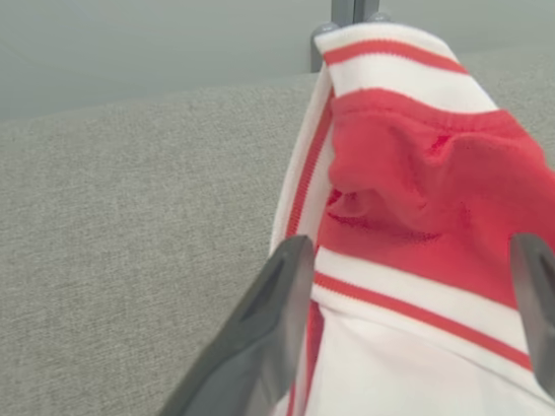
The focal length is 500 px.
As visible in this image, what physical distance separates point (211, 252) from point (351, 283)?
9.9 centimetres

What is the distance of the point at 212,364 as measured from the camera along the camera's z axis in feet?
0.26

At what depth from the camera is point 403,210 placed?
115 mm

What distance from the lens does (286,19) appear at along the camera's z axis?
568 millimetres

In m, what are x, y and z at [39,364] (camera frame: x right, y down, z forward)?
(-0.078, 0.053, 0.194)

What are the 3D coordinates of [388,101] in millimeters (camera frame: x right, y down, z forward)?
(24, -24, 109)

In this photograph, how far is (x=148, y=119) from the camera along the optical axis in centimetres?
29.7

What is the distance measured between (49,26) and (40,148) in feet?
0.94

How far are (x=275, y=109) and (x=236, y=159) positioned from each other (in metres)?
0.05

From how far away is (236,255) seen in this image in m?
0.22

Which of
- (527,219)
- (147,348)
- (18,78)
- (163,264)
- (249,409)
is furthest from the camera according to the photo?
(18,78)

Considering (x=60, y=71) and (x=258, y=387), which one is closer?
(x=258, y=387)

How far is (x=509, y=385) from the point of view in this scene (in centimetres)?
11.3

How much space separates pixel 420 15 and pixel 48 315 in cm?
55.8

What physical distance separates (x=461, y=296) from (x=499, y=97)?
21.5cm

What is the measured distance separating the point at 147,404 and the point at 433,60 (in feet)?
0.47

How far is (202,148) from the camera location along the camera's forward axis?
27.2 centimetres

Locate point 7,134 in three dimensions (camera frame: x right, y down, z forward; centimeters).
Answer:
(-13.1, -3.7, 29.3)

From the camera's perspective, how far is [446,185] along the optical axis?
113 mm

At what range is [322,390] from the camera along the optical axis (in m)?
0.12

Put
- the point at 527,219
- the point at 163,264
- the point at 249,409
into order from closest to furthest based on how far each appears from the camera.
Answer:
1. the point at 249,409
2. the point at 527,219
3. the point at 163,264

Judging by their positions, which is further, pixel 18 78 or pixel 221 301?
pixel 18 78

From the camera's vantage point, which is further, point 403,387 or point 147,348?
point 147,348
